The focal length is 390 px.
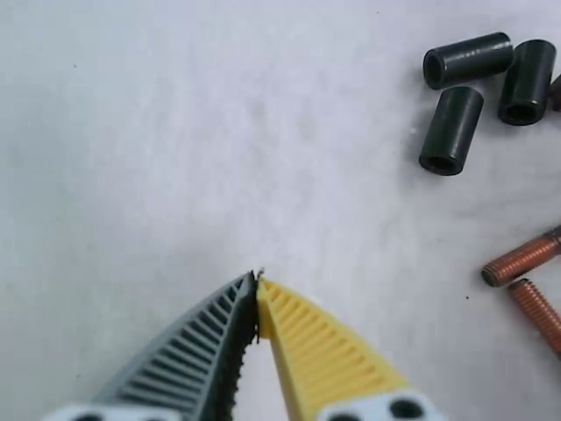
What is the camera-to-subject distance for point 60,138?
7.31 inches

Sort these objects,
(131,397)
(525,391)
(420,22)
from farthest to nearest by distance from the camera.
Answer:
(420,22), (525,391), (131,397)

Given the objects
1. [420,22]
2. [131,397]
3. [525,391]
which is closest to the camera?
[131,397]

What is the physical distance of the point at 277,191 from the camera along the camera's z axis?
0.172 meters

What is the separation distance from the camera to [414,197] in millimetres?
169

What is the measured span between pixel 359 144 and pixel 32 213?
14.7cm

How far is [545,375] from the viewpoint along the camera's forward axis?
0.148 metres

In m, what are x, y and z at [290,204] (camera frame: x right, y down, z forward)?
(0.004, -0.003, 0.170)

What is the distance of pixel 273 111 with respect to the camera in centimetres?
18.4

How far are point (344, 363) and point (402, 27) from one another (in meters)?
0.170

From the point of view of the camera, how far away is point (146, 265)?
6.45 inches

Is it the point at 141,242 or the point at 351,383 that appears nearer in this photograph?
the point at 351,383

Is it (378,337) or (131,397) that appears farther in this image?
(378,337)

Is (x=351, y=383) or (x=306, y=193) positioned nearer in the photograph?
(x=351, y=383)

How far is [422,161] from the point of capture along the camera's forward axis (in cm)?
17.3

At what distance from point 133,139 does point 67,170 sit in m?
0.032

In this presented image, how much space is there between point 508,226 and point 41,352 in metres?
0.195

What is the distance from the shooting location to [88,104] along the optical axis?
0.626 feet

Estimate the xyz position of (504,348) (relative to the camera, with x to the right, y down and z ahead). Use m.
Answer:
(0.085, 0.052, 0.151)

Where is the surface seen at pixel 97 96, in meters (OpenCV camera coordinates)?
(-0.089, -0.056, 0.192)

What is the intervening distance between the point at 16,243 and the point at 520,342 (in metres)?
0.209

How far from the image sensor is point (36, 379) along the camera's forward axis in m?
0.152
